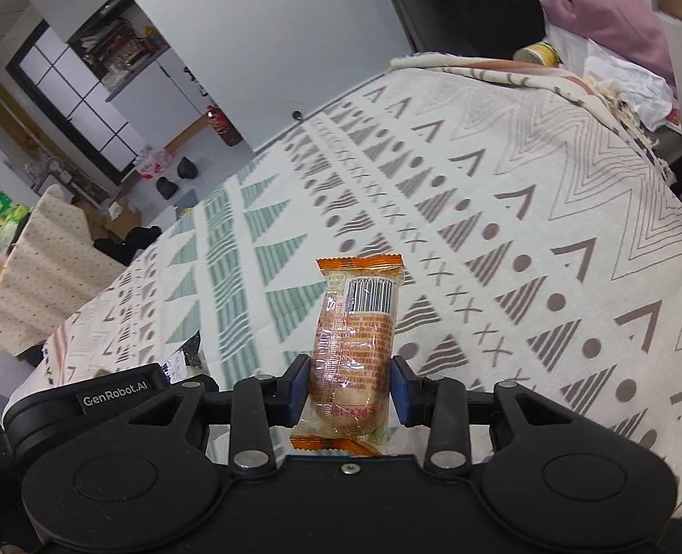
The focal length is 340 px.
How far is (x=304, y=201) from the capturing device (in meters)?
0.436

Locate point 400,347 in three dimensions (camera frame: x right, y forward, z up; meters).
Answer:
(0.049, 0.273, -0.059)

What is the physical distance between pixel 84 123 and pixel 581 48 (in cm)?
352.7

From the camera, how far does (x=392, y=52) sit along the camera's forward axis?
4.426 ft

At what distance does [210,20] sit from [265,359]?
1380mm

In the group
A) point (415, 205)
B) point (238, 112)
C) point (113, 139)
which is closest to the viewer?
point (415, 205)

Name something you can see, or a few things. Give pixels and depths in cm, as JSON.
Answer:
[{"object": "orange biscuit packet", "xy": [357, 345], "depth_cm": 13.3}]

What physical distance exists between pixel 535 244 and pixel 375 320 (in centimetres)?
20.1

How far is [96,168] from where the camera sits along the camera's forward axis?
8.368ft

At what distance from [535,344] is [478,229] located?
0.124 meters

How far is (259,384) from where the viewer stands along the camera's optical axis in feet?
0.303

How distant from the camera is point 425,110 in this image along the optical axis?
0.418 metres

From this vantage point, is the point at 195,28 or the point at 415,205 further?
the point at 195,28

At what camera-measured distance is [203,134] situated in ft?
7.338

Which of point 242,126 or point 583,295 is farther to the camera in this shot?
point 242,126

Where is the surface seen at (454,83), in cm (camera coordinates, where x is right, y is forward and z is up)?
(16.3, 40.9, 28.2)

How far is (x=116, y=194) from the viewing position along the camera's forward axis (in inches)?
104.24

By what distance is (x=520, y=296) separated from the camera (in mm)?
243
